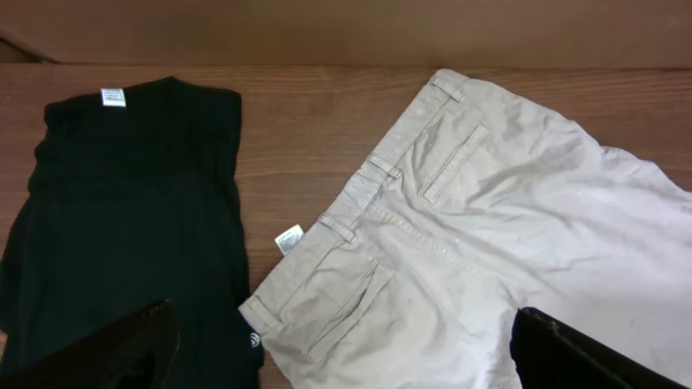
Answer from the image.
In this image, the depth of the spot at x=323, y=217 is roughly 0.470 metres.
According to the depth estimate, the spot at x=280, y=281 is 0.449 metres from the camera.
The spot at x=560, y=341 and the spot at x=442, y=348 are 0.396 metres apart.
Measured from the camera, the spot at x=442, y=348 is 0.432 metres away.
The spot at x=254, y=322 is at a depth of 0.424 metres.
